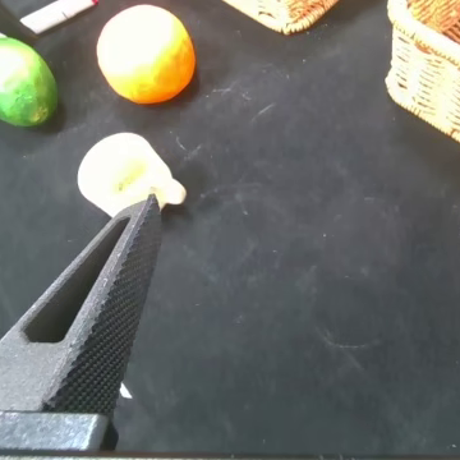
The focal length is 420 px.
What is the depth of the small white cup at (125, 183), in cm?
28.4
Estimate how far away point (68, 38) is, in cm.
40.5
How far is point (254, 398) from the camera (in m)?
0.24
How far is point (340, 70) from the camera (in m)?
0.32
